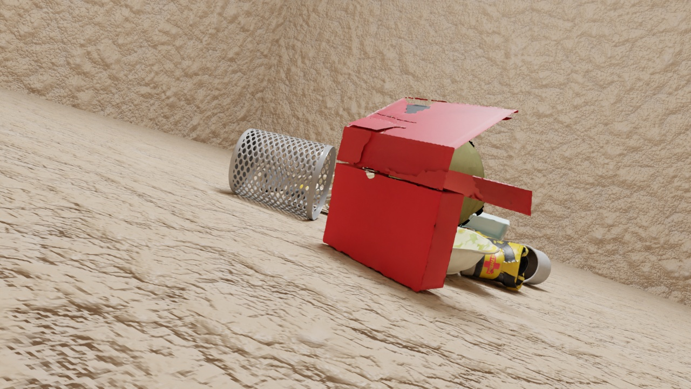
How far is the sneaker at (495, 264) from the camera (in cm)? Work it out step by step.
Edges: (462, 271), (520, 288)
Actual size across the line of sight ~ 12.0 cm
Apparent size = sqrt((520 - 462)**2 + (288 - 271)**2) = 60 px
Focal length ~ 500 px
Depth = focal length * actual size / apparent size = 500 * 12.0 / 60 = 100.0 cm
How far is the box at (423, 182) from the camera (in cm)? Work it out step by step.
Edges: (331, 193), (531, 193)
Actual size across the line of sight ~ 27.9 cm
Apparent size = 531 - 331 = 200 px
Depth = focal length * actual size / apparent size = 500 * 27.9 / 200 = 69.8 cm
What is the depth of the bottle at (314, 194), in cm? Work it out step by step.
Edges: (297, 187), (330, 187)
Actual size across the line of sight ~ 8.6 cm
Apparent size = 330 - 297 = 33 px
Depth = focal length * actual size / apparent size = 500 * 8.6 / 33 = 130.3 cm
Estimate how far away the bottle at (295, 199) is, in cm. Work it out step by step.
Edges: (281, 197), (306, 197)
Actual size across the line of sight ~ 5.6 cm
Apparent size = 306 - 281 = 25 px
Depth = focal length * actual size / apparent size = 500 * 5.6 / 25 = 112.0 cm
